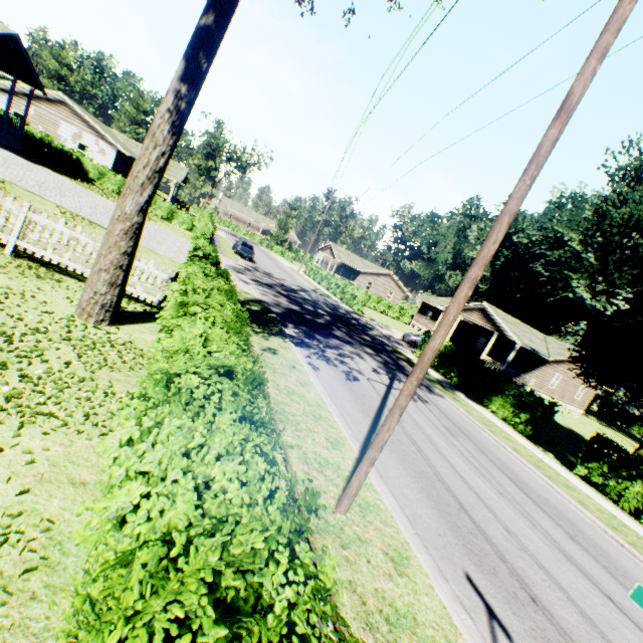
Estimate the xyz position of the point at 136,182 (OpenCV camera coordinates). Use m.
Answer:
(-4.04, -3.03, 7.00)

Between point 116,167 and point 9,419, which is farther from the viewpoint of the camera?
point 116,167

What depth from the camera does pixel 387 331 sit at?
31922 millimetres

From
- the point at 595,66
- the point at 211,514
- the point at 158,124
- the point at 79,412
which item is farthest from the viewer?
the point at 158,124

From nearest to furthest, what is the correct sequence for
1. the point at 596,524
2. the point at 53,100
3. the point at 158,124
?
the point at 158,124 → the point at 596,524 → the point at 53,100

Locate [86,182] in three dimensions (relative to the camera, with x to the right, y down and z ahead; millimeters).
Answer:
(-20078, -11909, 27516)

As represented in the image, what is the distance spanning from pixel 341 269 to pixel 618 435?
47077 millimetres

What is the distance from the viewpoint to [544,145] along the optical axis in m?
4.20

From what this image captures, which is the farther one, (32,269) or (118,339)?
(32,269)

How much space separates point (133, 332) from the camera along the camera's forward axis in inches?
319

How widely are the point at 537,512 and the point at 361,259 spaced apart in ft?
177

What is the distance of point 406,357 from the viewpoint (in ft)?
72.8

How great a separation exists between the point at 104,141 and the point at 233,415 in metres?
39.7

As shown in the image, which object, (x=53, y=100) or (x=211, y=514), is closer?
(x=211, y=514)

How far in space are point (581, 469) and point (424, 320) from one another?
33.8 metres

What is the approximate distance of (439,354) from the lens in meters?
22.8

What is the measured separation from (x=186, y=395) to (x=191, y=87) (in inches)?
275

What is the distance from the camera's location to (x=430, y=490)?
7.46 meters

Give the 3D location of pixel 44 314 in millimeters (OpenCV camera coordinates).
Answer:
(-5966, -141, 6930)

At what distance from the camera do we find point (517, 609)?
207 inches

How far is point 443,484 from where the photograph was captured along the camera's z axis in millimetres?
7996

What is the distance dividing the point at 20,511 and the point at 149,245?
1636 cm

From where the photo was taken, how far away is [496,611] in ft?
16.5
